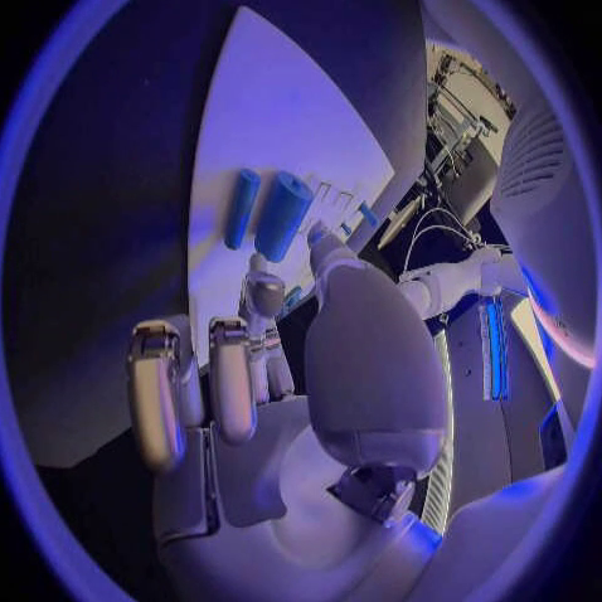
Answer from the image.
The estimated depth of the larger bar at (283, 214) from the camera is 12.0cm.
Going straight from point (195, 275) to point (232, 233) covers 5.0cm.
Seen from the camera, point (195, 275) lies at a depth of 12.8cm.
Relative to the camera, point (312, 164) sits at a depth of 13.6cm.
